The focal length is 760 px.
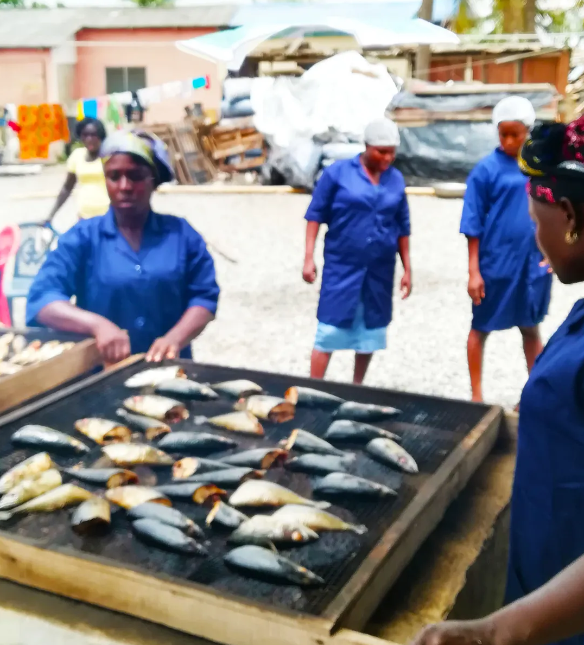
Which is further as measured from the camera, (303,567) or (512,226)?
(512,226)

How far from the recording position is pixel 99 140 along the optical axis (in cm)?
668

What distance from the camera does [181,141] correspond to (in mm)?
15455

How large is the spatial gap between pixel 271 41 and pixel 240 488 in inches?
611

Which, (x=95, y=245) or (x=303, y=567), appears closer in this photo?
(x=303, y=567)

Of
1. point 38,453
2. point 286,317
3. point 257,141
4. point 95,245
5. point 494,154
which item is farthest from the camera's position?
point 257,141

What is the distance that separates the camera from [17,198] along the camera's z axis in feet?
47.0

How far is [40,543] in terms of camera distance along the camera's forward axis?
5.91 feet

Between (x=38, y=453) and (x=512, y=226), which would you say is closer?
(x=38, y=453)

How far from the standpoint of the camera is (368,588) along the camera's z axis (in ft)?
5.40

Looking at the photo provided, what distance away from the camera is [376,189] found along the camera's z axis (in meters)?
4.85

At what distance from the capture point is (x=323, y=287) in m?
5.05

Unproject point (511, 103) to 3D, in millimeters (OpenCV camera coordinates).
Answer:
(1348, -1346, 4597)

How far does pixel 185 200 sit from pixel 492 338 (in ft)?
26.8

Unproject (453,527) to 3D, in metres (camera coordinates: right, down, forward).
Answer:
(0.44, 0.55, 2.10)

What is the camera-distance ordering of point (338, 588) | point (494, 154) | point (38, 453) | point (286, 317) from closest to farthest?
point (338, 588), point (38, 453), point (494, 154), point (286, 317)

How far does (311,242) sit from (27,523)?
3594 millimetres

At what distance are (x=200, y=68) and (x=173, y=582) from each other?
72.0ft

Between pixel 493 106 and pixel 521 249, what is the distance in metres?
8.62

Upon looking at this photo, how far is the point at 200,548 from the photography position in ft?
5.90

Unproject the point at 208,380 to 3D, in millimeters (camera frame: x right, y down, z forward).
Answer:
(-315, 216, 2906)

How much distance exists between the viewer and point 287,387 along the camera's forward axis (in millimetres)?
2797

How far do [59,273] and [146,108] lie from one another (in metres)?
13.8
